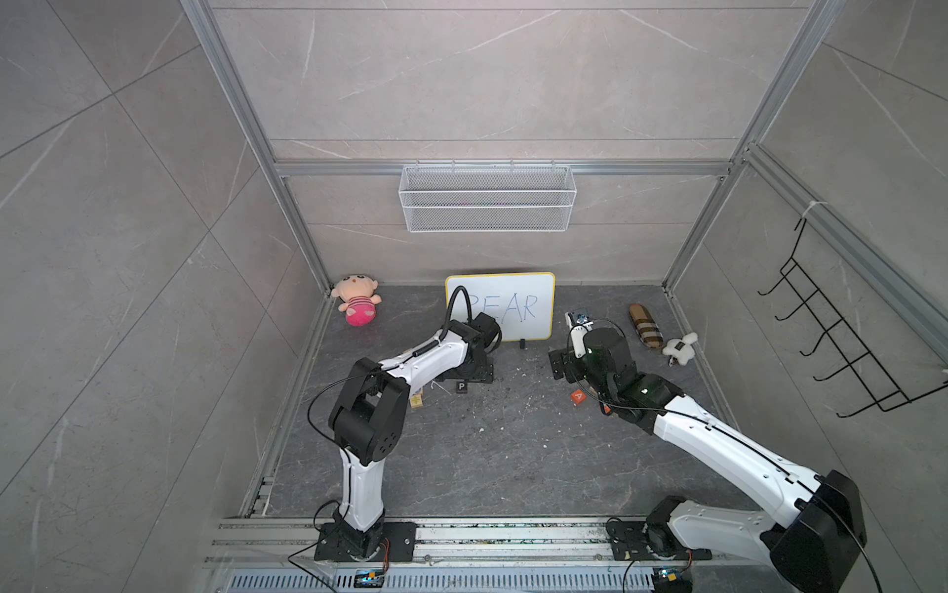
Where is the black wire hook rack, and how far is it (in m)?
(886, 394), 0.595 m
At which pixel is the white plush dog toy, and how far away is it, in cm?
(681, 351), 102.7 cm
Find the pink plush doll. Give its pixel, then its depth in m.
(356, 293), 1.120 m
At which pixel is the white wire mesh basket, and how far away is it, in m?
(426, 206), 0.956 m
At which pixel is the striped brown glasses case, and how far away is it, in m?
(647, 329), 1.079 m
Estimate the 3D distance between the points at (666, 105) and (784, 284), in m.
0.488
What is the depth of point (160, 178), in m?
0.638
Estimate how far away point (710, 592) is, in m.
0.703
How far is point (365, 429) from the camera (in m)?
0.514
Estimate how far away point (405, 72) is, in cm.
78.0
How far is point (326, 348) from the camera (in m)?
1.075
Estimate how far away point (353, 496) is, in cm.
59.0
